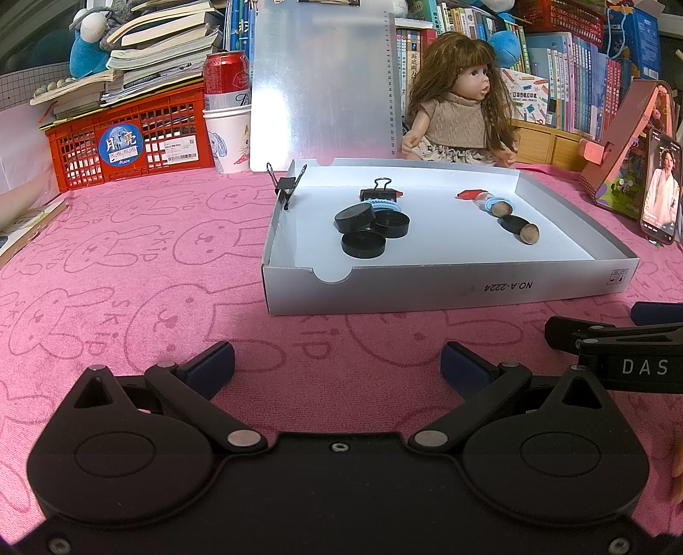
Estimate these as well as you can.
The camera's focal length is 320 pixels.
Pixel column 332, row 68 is 0.144 m above the table.
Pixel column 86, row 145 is 0.078 m above the table.
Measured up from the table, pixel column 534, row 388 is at 0.055 m.
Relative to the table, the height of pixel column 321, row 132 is 0.048 m.
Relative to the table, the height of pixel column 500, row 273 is 0.028 m.
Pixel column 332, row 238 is 0.000 m above the table.
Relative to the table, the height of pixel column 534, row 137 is 0.060 m.
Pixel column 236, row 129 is 0.061 m above the table.
